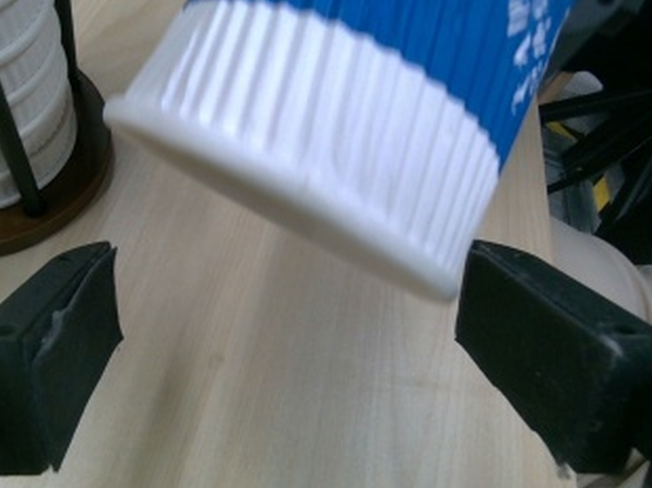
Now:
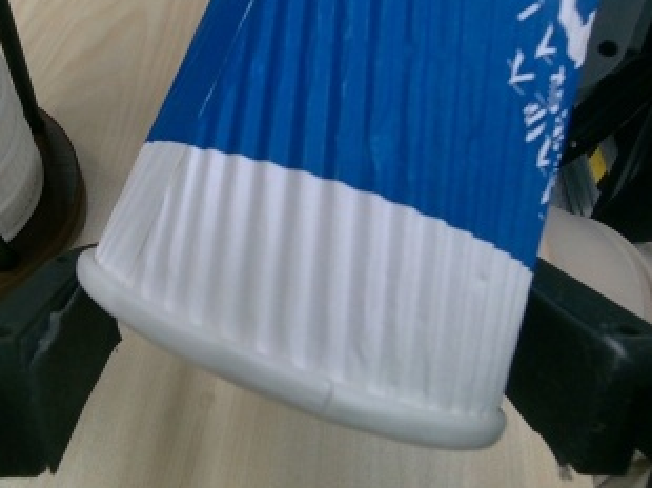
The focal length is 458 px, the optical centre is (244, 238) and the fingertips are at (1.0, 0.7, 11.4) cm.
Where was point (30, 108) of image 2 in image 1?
[71, 64]
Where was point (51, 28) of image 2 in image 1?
out of view
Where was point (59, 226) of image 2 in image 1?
[86, 183]
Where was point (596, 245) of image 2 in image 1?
[596, 260]
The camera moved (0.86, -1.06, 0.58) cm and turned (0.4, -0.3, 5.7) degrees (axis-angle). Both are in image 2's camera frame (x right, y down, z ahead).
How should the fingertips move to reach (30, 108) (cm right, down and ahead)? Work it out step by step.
Same point in image 1: (71, 64)
Lens distortion: small
Without the rotation = (71, 64) rotated by (-0.4, 0.3, -5.7) degrees = (58, 86)
Shift in x = 58 - 30 = 28 px
Pixels from centre = 58 - 244 = -186 px
Depth = (focal length × move right - pixels from centre × move ahead) / shift = (458 × 0.86 - (-186) × 0.58) / 28 = (393.88 - (-107.88)) / 28 = 501.76 / 28 = 17.9 cm
Right of the camera = (x - centre x) × depth / focal length = (30 - 244) × 17.9 / 458 = -8.4 cm
Down from the camera = (y - centre y) × depth / focal length = (108 - 238) × 17.9 / 458 = -5.1 cm
From the fingertips = (right, down, depth) - fingertips = (-8.4, -5.1, 17.9) - (1.0, 0.7, 11.4) = (-9.4, -5.8, 6.5) cm
Between the fingers? no
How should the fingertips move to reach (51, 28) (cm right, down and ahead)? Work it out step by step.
Same point in image 1: out of view, so can't triangulate
Depth by eye ≈ 24.9 cm
Right of the camera = (x - centre x) × depth / focal length = (51 - 244) × 24.9 / 458 = -10.5 cm
Down from the camera = (y - centre y) × depth / focal length = (28 - 238) × 24.9 / 458 = -11.4 cm
From the fingertips = (right, down, depth) - fingertips = (-10.5, -11.4, 24.9) - (1.0, 0.7, 11.4) = (-11.5, -12.1, 13.5) cm
Between the fingers? no
